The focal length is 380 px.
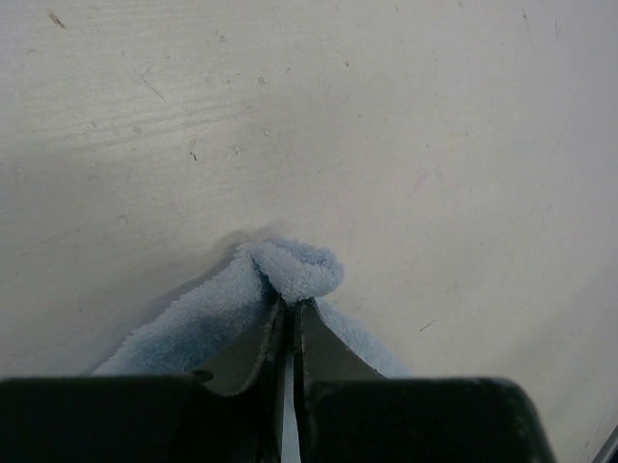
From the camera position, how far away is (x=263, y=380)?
0.072 meters

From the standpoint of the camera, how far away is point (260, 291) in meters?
0.145

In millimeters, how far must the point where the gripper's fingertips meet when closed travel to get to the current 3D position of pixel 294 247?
20

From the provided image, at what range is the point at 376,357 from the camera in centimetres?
18.5

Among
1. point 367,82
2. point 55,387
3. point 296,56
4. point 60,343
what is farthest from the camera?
point 367,82

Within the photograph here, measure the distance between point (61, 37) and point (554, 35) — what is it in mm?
297

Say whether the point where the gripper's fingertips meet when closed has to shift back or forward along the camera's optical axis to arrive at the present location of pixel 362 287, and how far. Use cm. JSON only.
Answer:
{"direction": "forward", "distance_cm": 3.8}

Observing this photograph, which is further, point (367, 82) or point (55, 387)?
point (367, 82)

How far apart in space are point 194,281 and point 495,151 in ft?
0.653

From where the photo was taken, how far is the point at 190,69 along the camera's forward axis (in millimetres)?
131

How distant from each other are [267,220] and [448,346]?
5.82 inches

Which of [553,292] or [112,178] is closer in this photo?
[112,178]

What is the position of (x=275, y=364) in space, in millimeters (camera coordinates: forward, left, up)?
(80, 8, -28)

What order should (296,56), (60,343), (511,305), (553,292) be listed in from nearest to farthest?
(60,343) < (296,56) < (511,305) < (553,292)

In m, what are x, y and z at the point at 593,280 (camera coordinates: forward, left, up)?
(0.344, -0.257, -0.042)

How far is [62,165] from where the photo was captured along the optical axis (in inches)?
4.47

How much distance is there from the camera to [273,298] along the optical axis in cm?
14.0

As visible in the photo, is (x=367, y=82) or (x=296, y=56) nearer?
(x=296, y=56)

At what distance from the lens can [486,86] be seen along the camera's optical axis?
0.224 meters

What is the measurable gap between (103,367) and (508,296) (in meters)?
0.249

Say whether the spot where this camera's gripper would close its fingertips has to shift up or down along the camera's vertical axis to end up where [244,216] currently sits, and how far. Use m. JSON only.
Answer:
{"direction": "up", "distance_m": 0.032}

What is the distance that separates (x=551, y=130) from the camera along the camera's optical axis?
0.273 m

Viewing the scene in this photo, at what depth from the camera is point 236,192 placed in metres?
0.145

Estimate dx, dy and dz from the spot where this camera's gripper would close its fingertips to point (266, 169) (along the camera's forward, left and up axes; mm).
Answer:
(3, 11, 51)

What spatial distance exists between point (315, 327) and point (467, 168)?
0.163 m

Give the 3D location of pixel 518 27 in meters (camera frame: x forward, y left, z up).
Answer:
(0.236, -0.129, 0.132)

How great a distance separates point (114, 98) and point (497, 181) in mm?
220
